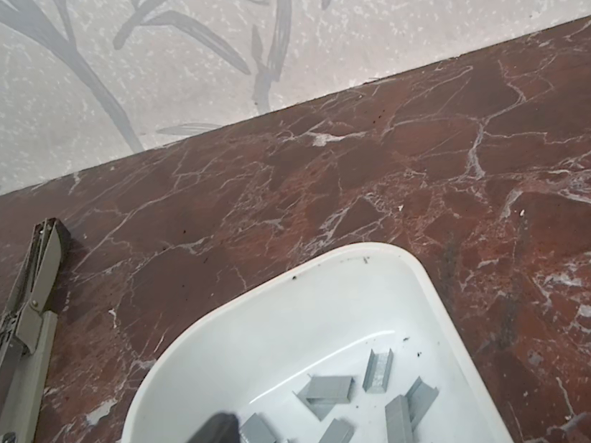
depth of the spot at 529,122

approx. 39.6cm

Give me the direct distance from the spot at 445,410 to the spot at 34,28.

approx. 67.6cm

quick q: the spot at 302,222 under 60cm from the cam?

yes

